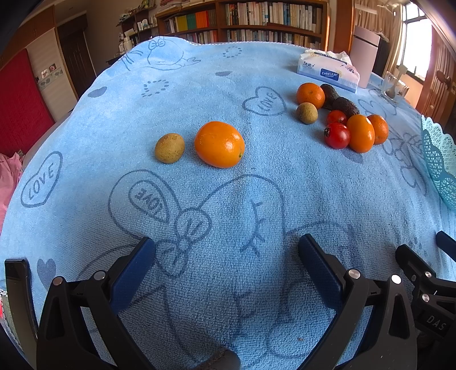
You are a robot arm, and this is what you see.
> The orange at (219, 144) — how wide is it in reality? In inches, please. Leave out the unit.
1.6
> Could you estimate how far the orange at (219, 144) is from the camera? In inches, please. Leave out the unit.
5.0
> How much is the distance from the orange at (219, 144) to the blue towel at (228, 280)? In inches, please. Leave out the unit.
3.7
